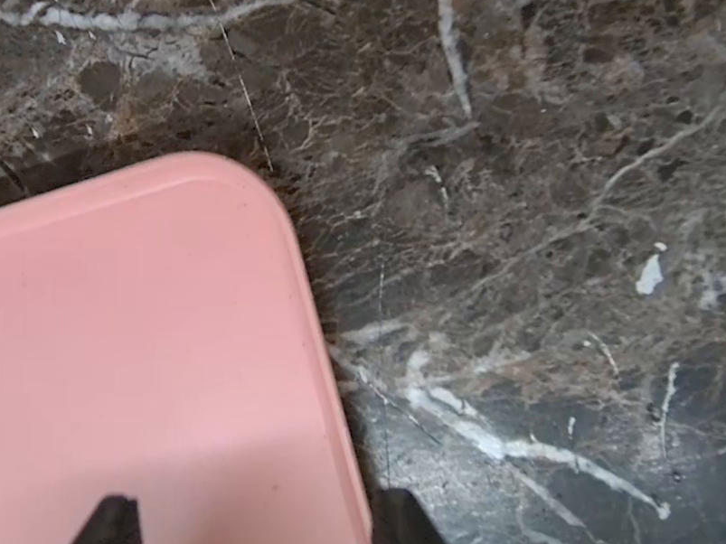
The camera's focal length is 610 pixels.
Depth estimate for the surface at (x=581, y=89), please. [centimeters] Digits only.
Answer: 18.7
Estimate how far from the lens the surface at (x=371, y=173) is. [centimeters] Digits only.
Answer: 19.6
Along the viewing direction, how far away is the surface at (x=502, y=335) in centimeters? Digits only.
Answer: 20.4
what is distance of the surface at (x=491, y=109) to the camera
[centimeters] Digits only.
Answer: 19.0
